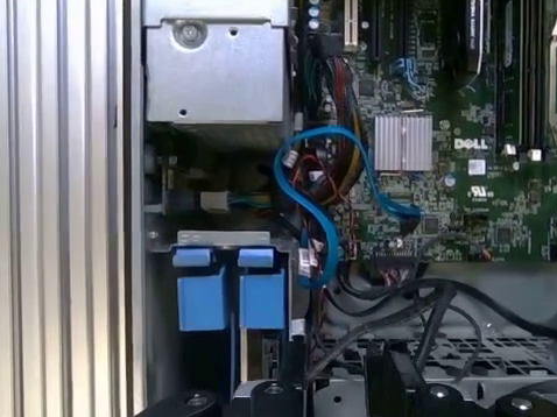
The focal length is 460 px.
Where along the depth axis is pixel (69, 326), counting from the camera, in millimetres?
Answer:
Depth: 384 mm.
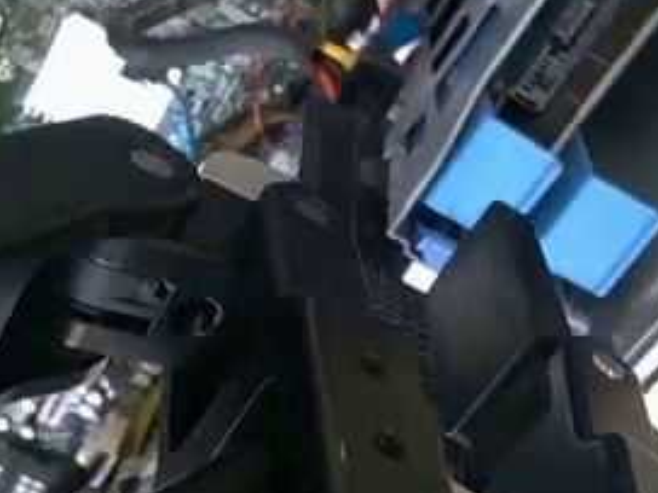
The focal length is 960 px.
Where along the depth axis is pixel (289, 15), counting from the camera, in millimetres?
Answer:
Depth: 338 mm.
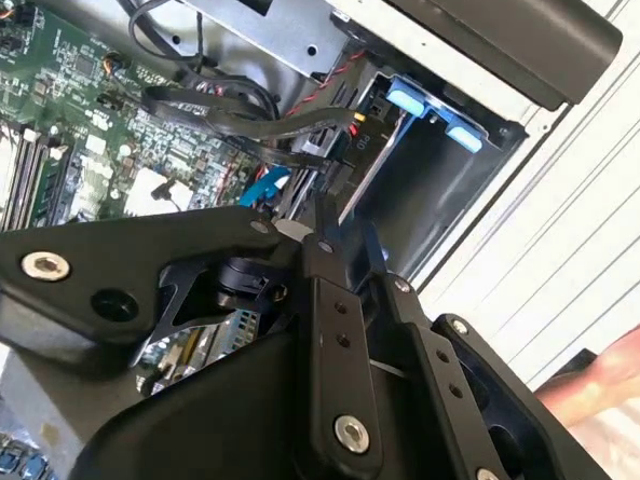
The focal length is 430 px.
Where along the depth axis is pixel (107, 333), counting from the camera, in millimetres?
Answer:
Depth: 65 mm.
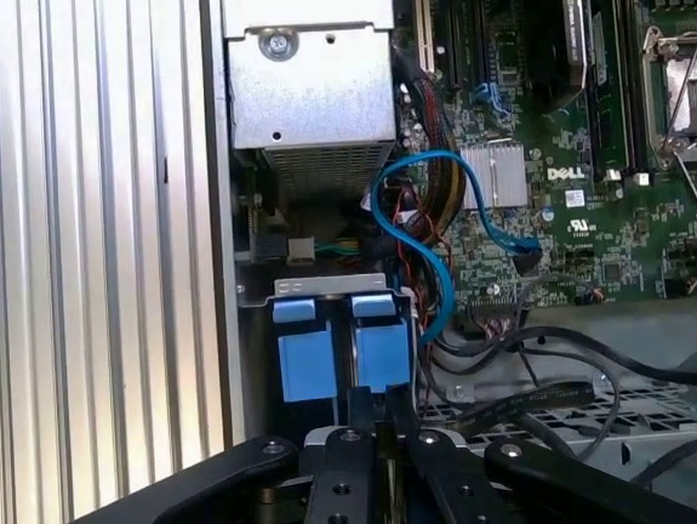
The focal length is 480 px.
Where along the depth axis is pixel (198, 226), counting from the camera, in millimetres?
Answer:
Depth: 345 mm.
